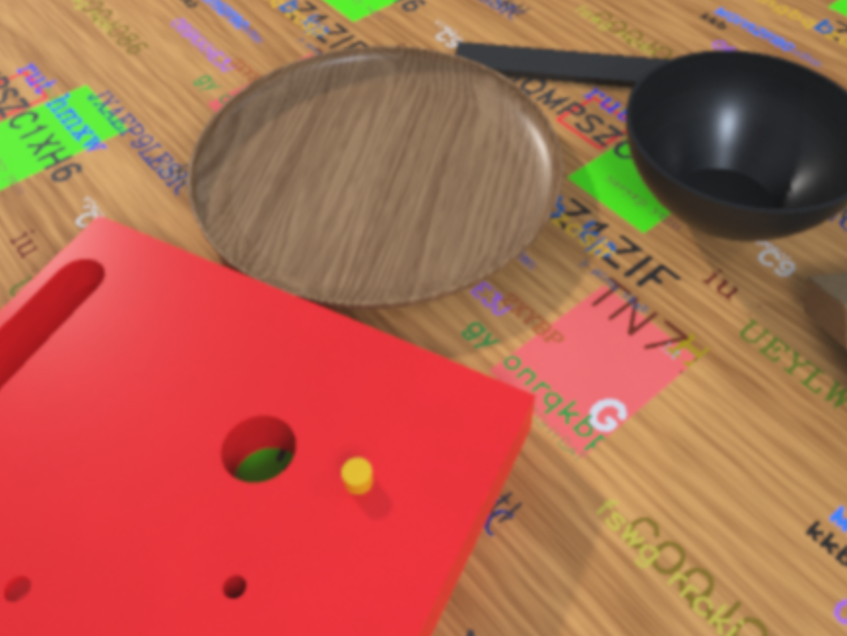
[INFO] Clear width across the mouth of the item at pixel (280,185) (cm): 17.7 cm
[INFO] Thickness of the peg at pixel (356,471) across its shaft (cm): 1.0 cm
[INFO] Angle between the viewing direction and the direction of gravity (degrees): 37 degrees
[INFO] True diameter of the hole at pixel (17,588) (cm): 0.8 cm
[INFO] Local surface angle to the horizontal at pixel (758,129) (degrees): 51 degrees
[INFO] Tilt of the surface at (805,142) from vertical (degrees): 35 degrees
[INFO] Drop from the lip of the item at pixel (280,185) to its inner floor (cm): 1.2 cm
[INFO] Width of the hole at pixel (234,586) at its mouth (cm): 0.8 cm
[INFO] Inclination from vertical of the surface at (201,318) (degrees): 90 degrees
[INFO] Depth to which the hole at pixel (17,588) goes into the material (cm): 0.3 cm
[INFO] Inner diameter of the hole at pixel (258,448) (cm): 2.7 cm
